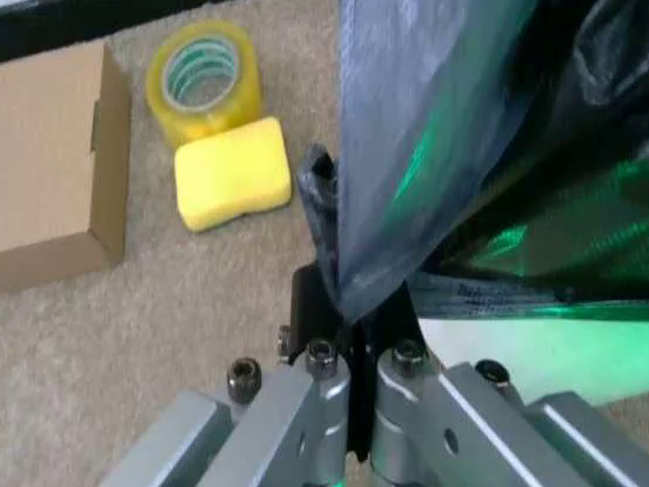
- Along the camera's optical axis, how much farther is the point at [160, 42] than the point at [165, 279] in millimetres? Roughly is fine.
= 115
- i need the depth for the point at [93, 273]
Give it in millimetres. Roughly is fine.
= 371
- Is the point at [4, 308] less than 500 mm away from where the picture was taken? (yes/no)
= Yes.
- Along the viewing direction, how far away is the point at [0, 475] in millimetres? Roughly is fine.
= 305
